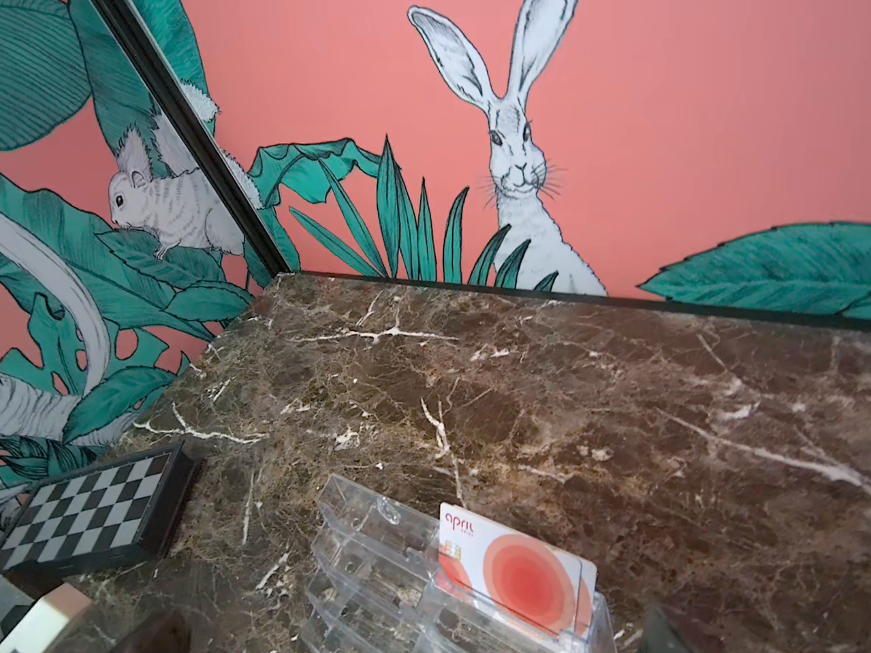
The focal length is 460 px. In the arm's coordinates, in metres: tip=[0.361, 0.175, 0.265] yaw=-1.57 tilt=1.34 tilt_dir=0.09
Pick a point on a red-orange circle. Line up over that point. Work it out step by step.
Red-orange circle: pixel (517, 578)
Spot straight below the gripper: below the picture
Offset right in the picture ~ 0.006 m
Offset up in the picture ~ 0.084 m
Picture right, in the arm's axes = (cos(yaw), sin(yaw)) = (cos(-1.57), sin(-1.57)) = (0.001, -1.000)
Picture up, in the arm's axes = (-sin(yaw), cos(yaw)) = (1.000, 0.001)
Move = offset right * picture right + offset up * picture up = 0.006 * (0.001, -1.000) + 0.084 * (1.000, 0.001) = (0.084, -0.006) m
Goal = tip + move = (0.361, 0.175) + (0.084, -0.006) = (0.445, 0.169) m
Distance to move = sqrt(0.084**2 + (-0.006)**2) = 0.084 m
Lined up to begin with (within 0.02 m)? 0.084 >= 0.02, so no
